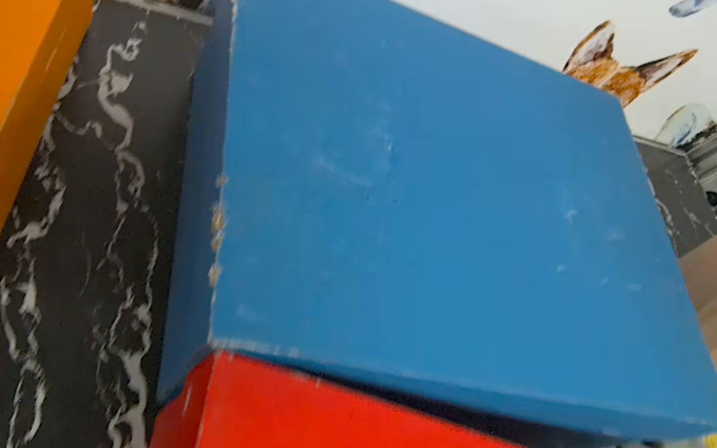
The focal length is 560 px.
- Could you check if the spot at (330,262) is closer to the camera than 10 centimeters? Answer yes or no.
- No.
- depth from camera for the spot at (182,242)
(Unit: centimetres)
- 34.3 centimeters.
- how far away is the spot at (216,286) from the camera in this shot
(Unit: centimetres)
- 23.2 centimeters.
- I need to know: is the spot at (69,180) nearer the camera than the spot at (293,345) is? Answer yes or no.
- No.
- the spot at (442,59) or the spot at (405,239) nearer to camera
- The spot at (405,239).
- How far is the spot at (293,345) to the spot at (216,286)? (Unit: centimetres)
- 4.0 centimeters.
